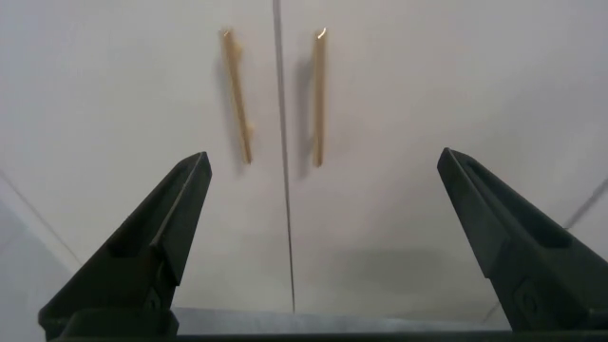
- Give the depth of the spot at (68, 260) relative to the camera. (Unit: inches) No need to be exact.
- Approx. 23 inches
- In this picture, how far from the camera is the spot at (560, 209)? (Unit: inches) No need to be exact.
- Approx. 16 inches
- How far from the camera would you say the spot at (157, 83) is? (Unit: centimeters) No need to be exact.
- Approx. 31 centimeters
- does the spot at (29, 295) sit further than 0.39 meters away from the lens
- Yep
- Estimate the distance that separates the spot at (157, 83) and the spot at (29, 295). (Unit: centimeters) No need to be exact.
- Approx. 50 centimeters
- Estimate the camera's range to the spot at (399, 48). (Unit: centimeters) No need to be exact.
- Approx. 27 centimeters
